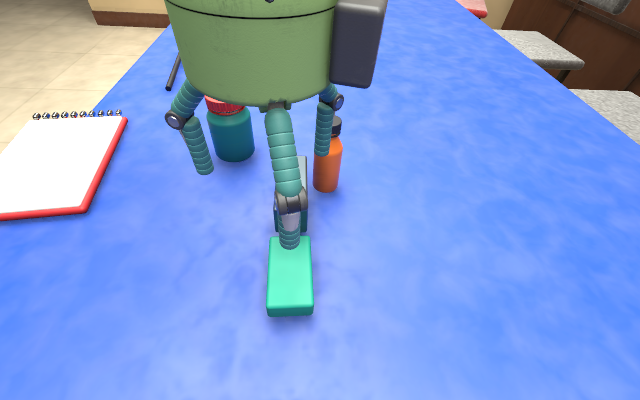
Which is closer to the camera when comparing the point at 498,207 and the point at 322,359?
the point at 322,359

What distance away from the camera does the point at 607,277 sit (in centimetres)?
37.5

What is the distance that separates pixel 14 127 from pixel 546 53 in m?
3.018

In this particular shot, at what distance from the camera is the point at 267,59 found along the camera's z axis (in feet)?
0.408

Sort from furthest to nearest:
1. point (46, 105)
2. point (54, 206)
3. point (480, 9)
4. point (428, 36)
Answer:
point (480, 9) → point (46, 105) → point (428, 36) → point (54, 206)

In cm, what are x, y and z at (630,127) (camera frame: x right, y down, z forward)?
(116.7, -27.3, 110.1)

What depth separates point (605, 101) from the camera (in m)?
1.235

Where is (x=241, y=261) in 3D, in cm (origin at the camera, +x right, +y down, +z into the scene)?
(-9.7, 7.6, 36.1)

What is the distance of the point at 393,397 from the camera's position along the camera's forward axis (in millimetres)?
274

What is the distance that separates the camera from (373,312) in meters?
0.327

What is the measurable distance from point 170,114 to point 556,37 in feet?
10.130

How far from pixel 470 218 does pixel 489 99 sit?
403mm

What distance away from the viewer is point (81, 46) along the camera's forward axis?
2490 mm

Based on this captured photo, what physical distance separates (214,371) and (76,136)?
0.451m

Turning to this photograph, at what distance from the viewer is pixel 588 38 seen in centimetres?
205.1

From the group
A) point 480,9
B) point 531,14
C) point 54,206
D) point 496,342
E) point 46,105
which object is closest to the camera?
point 496,342

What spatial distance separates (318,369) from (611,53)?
8.934ft

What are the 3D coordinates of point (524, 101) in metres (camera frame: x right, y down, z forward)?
(0.478, -0.230, 0.685)

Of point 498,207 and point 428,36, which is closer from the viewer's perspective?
point 498,207

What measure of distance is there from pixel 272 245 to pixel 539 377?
1.005ft

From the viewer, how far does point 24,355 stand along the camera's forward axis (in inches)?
11.05

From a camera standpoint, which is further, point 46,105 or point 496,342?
point 46,105

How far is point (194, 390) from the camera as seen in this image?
26.9 cm
